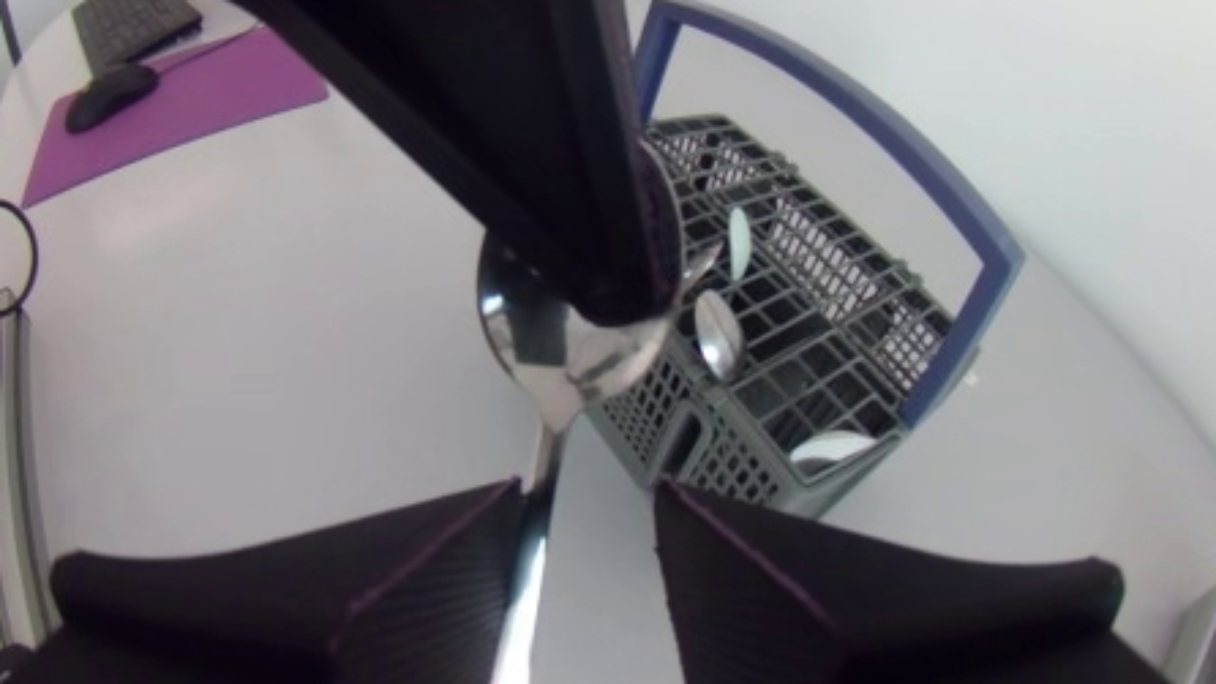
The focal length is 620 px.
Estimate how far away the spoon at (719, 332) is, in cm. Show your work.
Actual size: about 3.2 cm
Endpoints: (719, 298), (719, 380)
Size in pixels = 380 - 298 = 82 px
Distance from the camera = focal length * actual size / size in pixels = 620 * 3.2 / 82 = 24.2 cm
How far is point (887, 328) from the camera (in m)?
0.27
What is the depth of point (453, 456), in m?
0.33
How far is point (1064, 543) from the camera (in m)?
0.34
